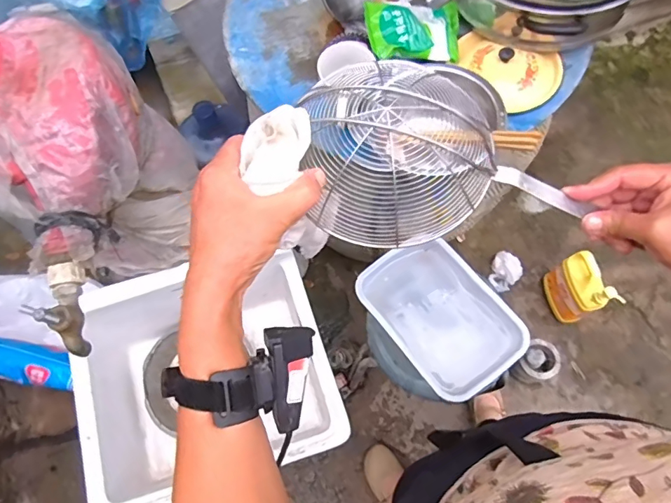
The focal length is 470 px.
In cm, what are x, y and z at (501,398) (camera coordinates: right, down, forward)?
(42.9, 38.3, 123.8)

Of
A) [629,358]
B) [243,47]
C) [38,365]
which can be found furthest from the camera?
[629,358]

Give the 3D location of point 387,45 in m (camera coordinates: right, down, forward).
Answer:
(0.084, -0.340, 0.774)

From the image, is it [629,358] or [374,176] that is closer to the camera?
[374,176]

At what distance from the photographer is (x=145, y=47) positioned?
1.514 metres

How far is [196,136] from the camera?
1144mm

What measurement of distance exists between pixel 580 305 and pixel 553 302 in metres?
0.106

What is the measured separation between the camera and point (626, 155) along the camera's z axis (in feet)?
5.000

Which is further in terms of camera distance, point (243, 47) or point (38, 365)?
point (38, 365)

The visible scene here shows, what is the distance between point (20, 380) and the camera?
1.167 metres

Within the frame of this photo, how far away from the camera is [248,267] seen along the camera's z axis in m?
0.318

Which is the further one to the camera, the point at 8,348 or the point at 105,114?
the point at 8,348

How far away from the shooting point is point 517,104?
782 mm

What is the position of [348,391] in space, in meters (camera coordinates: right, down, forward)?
(0.033, 0.392, 1.301)

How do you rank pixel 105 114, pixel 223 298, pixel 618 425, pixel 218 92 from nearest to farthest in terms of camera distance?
pixel 223 298 → pixel 618 425 → pixel 105 114 → pixel 218 92

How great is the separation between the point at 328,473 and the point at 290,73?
100.3cm

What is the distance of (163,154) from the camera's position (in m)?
0.720

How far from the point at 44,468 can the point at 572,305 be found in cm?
150.9

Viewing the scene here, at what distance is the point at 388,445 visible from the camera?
1.261 metres

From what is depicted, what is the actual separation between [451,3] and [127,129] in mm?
591

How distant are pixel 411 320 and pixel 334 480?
1.986ft

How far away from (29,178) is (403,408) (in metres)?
1.067

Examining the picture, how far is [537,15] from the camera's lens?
72.4cm
